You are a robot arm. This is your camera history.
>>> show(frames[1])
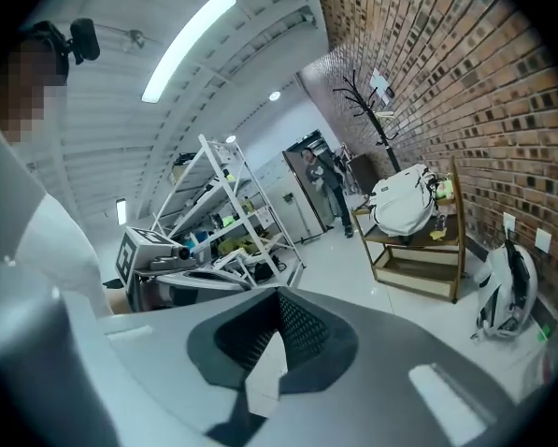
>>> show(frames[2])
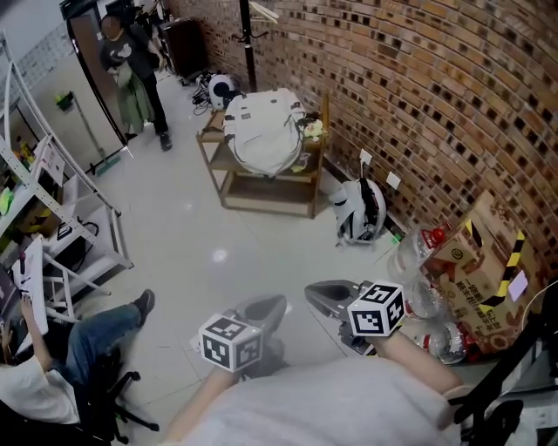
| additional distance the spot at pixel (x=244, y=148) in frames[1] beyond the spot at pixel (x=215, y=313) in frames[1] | 643cm. |
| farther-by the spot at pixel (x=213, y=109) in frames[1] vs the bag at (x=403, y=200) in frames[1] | 129cm. |
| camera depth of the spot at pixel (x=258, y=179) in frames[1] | 294cm. |
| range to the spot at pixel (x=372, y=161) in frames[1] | 260cm. |
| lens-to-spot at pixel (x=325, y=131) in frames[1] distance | 528cm. |
